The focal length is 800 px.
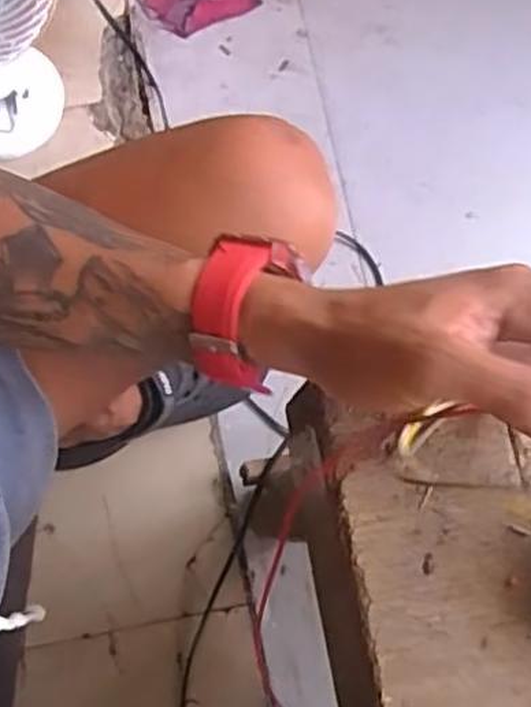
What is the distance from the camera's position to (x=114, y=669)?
816 mm

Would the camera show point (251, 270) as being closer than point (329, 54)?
Yes

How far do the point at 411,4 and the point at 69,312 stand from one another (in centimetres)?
102.9

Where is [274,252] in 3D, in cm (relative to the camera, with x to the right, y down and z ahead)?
(0.3, -4.5, 35.9)

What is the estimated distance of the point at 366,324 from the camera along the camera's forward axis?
0.31 metres

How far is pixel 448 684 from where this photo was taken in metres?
0.37

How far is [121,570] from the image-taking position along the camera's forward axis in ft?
2.74

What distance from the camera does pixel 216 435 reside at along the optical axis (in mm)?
898

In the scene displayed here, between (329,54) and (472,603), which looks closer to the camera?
(472,603)

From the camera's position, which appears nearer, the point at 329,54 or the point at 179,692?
the point at 179,692

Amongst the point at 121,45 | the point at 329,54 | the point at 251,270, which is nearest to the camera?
the point at 251,270

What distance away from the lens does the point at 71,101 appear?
1001 mm

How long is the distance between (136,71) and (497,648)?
0.84m

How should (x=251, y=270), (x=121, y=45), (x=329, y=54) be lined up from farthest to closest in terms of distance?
(x=329, y=54)
(x=121, y=45)
(x=251, y=270)

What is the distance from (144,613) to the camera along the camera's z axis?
82.7 cm

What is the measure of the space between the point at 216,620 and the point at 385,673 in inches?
19.55

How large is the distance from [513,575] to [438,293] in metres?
0.16

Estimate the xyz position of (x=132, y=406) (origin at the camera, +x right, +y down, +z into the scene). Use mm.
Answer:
(-129, 52, 759)

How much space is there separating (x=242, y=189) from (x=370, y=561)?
196 millimetres

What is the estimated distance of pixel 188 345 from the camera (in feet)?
1.20

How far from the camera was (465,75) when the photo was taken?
1206mm

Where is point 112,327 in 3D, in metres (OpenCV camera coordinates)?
(-0.072, -0.012, 0.370)

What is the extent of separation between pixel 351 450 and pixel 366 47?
3.187ft
